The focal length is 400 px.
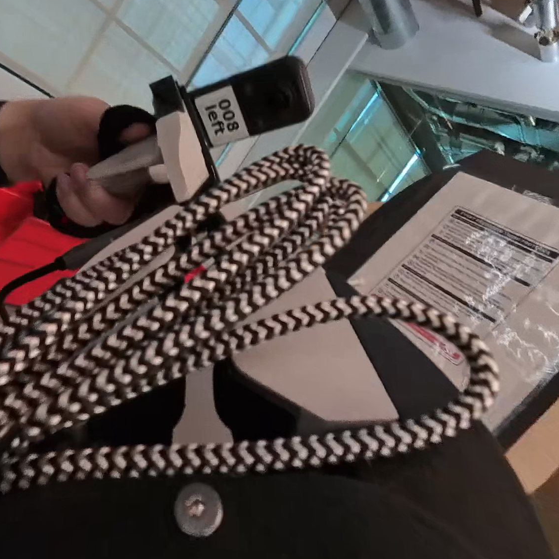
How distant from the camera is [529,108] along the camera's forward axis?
2814 millimetres

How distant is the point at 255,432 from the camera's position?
0.08m

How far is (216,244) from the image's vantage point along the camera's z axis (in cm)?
7.1

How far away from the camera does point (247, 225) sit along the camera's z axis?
0.07 m

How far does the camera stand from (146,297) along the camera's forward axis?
0.07m

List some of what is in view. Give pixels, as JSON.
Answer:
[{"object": "striped cable", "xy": [244, 275]}]

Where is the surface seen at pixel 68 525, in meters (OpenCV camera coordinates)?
(-0.026, 0.029, 0.048)

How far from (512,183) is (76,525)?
636 mm

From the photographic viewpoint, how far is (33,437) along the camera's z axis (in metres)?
0.06

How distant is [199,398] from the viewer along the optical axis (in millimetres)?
480

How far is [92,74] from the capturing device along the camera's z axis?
250.6cm

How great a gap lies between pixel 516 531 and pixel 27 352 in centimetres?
7.0

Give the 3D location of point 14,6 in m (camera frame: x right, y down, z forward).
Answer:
(-1.629, -1.670, 1.976)
